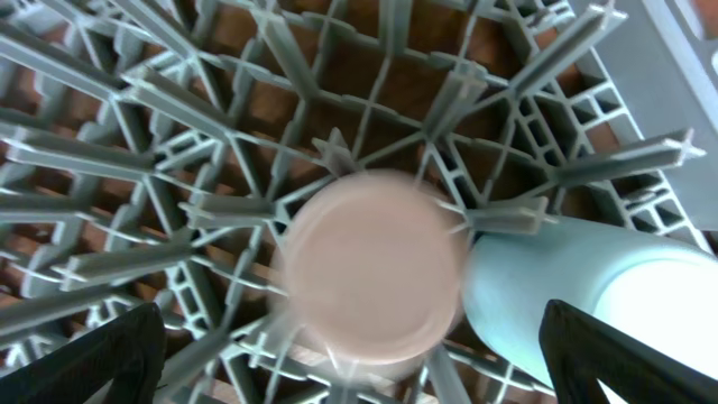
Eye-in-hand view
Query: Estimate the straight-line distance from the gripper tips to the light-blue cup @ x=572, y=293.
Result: 7.2 cm
